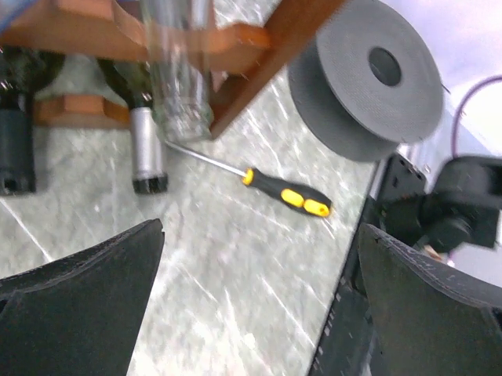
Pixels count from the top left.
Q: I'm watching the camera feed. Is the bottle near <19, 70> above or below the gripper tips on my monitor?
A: above
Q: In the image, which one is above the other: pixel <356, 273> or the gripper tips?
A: the gripper tips
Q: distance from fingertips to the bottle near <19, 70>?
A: 21.9 cm
